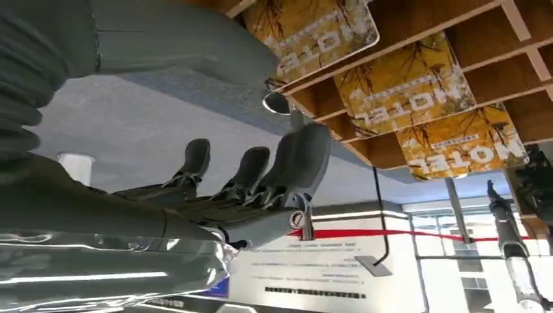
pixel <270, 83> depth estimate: 0.147 metres
